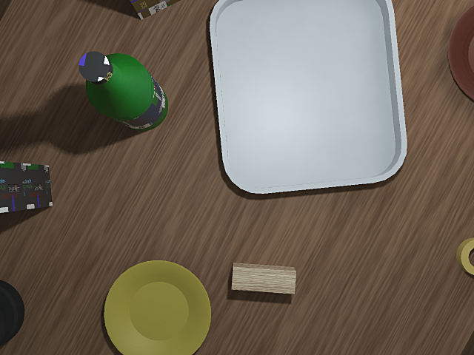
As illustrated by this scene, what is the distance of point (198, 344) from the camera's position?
85.9 centimetres

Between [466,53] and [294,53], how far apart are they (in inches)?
10.05

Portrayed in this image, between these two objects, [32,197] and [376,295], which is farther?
[376,295]

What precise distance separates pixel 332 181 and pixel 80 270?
39.3 centimetres

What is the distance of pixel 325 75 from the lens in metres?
0.878

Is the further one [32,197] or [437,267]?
[437,267]

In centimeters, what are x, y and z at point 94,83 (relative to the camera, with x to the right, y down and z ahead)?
(-14.2, -9.4, 59.0)

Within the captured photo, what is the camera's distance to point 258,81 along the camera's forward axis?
2.882 ft

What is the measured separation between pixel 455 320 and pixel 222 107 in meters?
0.468

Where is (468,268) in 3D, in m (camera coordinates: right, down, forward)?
(0.337, 0.133, 0.861)

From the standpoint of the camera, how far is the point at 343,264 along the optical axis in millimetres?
880

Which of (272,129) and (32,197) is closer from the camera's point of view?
(32,197)

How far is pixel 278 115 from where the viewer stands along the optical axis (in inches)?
34.57

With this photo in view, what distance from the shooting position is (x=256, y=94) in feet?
2.881

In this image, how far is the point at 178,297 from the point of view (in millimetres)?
875

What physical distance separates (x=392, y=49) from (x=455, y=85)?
11.8 cm

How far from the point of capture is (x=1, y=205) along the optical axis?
689 millimetres
